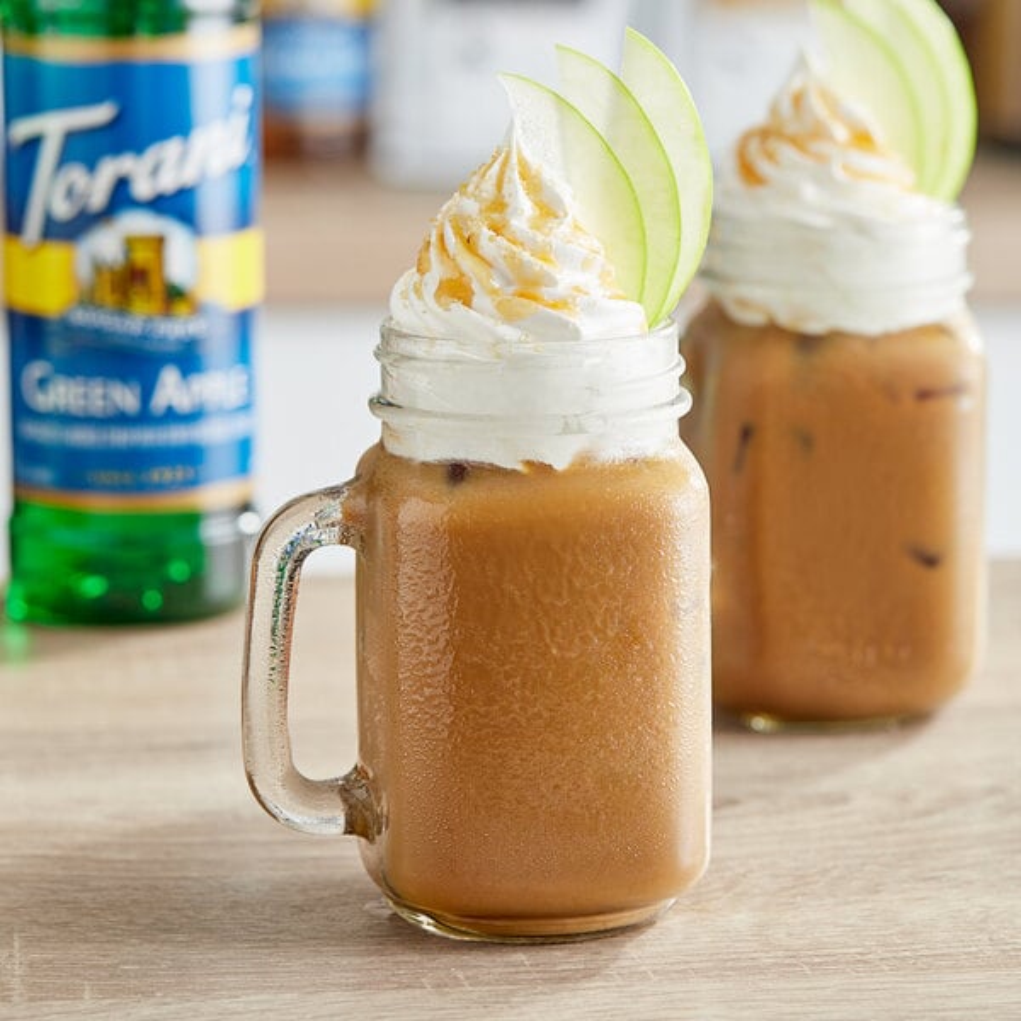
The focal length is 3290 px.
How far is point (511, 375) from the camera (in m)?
0.690
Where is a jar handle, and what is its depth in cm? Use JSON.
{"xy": [276, 671], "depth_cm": 72.4}
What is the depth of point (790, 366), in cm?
83.1
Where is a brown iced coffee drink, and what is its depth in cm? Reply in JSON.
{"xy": [523, 545], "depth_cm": 69.3}
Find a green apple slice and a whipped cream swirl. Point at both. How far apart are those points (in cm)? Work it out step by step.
Green apple slice: at (679, 148), depth ≈ 72.1 cm
Whipped cream swirl: at (521, 336), depth ≈ 69.5 cm
Gap in the image plane ≈ 5.5 cm
Depth gap = 72.1 - 69.5 = 2.6 cm
Distance = sqrt(gap in the image plane^2 + depth gap^2) = sqrt(5.5^2 + 2.6^2) = 6.1 cm
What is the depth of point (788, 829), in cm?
78.2
